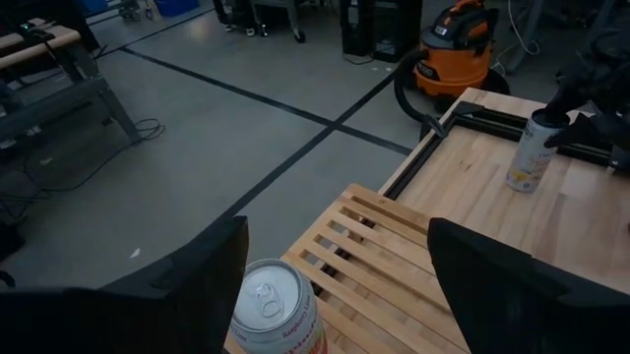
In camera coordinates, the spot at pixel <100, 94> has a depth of 221cm.
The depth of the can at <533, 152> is 55cm.
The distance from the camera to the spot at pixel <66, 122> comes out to 245cm.
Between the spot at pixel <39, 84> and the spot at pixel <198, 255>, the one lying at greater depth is the spot at pixel <39, 84>.
